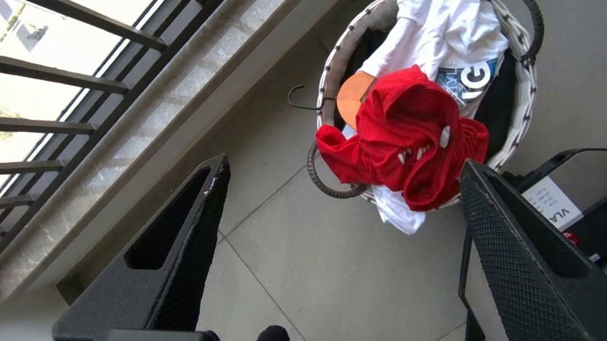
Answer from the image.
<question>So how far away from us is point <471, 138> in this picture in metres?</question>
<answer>Looks like 0.581 m.</answer>
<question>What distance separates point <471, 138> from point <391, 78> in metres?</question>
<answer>roughly 0.165 m</answer>
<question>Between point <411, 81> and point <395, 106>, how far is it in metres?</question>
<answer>About 0.048 m.</answer>
